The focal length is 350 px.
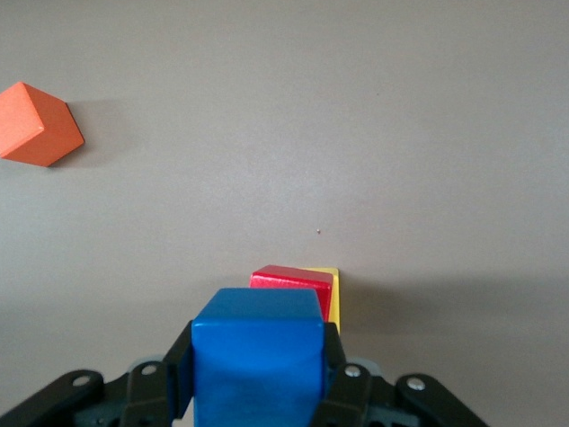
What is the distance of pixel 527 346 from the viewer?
0.272m

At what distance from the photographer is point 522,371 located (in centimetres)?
27.1

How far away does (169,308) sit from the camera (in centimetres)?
32.7

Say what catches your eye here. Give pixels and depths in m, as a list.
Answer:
- blue block [258, 358]: 0.132 m

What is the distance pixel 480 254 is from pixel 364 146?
0.131 metres

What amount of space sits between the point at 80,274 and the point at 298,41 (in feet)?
1.012

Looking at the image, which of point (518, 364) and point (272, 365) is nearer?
point (272, 365)

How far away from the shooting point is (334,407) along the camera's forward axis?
0.300 ft

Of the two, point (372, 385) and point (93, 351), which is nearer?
point (372, 385)

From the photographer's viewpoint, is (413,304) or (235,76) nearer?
(413,304)

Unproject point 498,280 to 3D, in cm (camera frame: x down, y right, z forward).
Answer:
(5.5, 17.3, 27.8)

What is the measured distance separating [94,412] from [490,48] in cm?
35.4

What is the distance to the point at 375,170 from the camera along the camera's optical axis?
300 millimetres

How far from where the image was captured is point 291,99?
1.035 feet

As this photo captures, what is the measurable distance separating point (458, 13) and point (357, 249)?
0.721 feet

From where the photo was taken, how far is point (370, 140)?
0.301 meters

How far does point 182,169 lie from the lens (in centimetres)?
33.1

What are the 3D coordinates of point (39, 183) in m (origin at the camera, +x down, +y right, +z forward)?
(-0.031, -0.254, 0.358)
